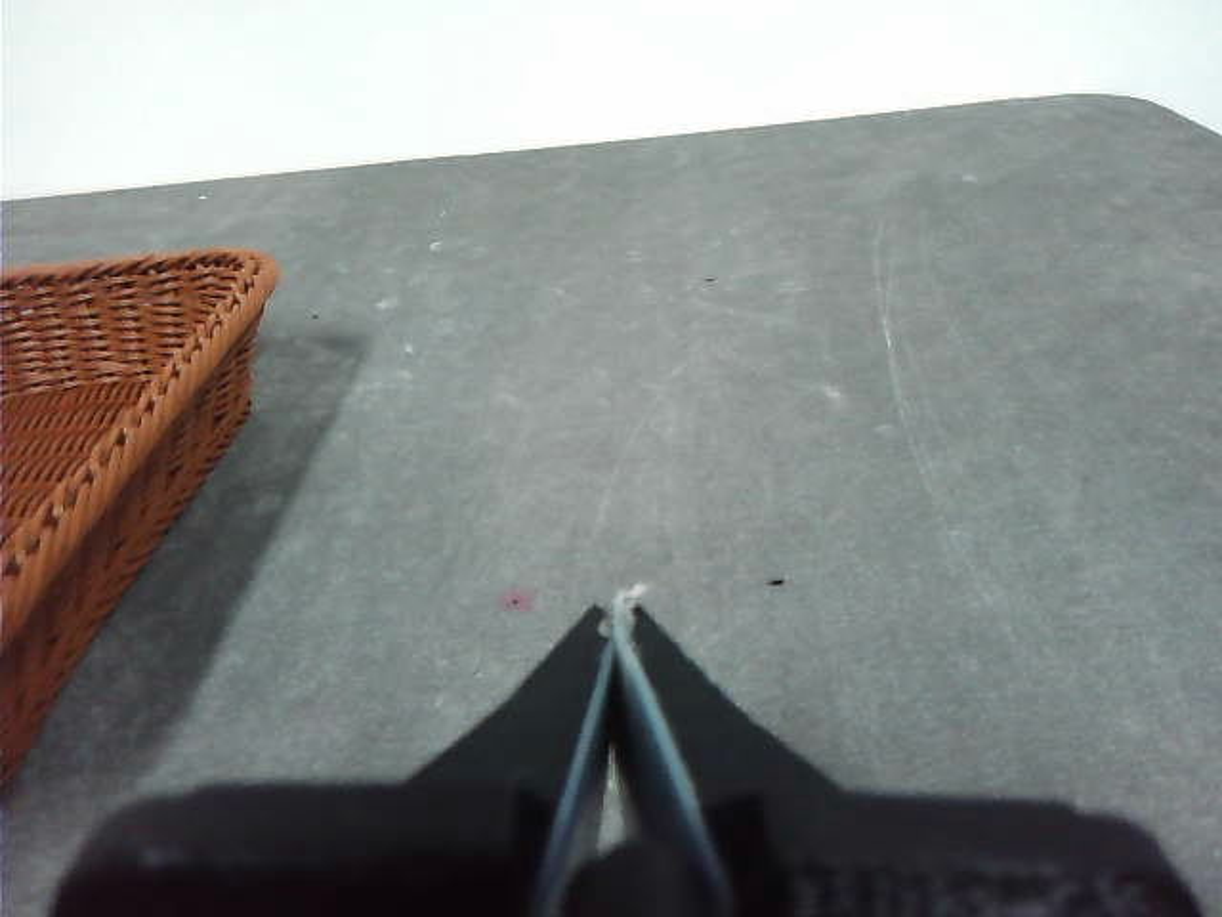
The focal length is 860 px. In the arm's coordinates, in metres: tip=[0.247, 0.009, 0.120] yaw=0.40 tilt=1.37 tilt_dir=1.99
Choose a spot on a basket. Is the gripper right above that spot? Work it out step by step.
Basket: pixel (115, 383)
Where the gripper would land: below the image
Gap right in the image ≈ -0.255 m
Gap up in the image ≈ 0.273 m
Image right, in the arm's axes = (cos(yaw), sin(yaw)) = (cos(0.40), sin(0.40)) = (0.921, 0.389)
Image up, in the arm's axes = (-sin(yaw), cos(yaw)) = (-0.389, 0.921)
Move = gap right × image right + gap up × image up = -0.255 × (0.921, 0.389) + 0.273 × (-0.389, 0.921) = (-0.341, 0.152) m
New position = tip + move = (0.247, 0.009) + (-0.341, 0.152) = (-0.094, 0.161) m
Distance to move = √((-0.341)² + 0.152²) = 0.373 m
Lined up (within 0.02 m)? 0.373 ≥ 0.02, so no
